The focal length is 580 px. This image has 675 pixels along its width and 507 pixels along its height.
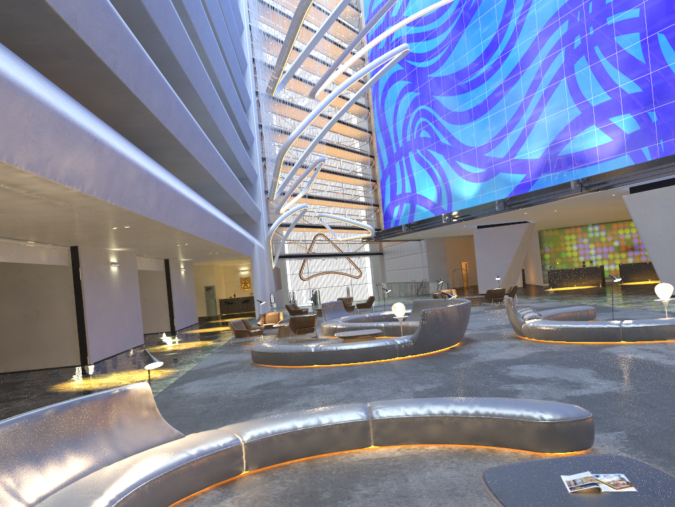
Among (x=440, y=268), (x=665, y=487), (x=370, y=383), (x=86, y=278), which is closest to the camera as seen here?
(x=665, y=487)

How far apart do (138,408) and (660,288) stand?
40.8 ft

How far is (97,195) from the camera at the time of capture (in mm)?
9272

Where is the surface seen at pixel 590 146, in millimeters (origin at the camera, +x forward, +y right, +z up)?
(23865, 10326, 5191)

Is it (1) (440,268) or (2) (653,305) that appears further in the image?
(1) (440,268)

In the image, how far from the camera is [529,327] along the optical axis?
13.2m

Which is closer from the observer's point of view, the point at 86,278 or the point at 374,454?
the point at 374,454

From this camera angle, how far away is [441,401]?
625cm

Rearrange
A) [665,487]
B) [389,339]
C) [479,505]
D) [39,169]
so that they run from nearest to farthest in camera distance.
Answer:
1. [665,487]
2. [479,505]
3. [39,169]
4. [389,339]

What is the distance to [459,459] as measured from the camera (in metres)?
5.60

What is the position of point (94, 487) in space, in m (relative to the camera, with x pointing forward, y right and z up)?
(4.46, -1.85, -1.63)

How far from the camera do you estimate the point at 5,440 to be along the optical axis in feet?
14.4

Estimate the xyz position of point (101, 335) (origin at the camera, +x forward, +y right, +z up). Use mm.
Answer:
(17788, -7195, -1891)

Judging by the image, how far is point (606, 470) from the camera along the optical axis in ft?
12.9

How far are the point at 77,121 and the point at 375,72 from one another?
1465 inches

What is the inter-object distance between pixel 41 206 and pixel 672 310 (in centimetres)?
1634

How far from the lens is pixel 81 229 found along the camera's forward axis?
1318 centimetres

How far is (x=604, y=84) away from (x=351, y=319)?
1372 centimetres

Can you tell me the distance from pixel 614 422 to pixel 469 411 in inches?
68.6

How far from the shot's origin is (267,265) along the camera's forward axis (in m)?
41.6

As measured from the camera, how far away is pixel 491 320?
1871 cm

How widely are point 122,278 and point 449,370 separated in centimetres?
1373

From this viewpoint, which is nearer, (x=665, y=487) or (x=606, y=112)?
(x=665, y=487)
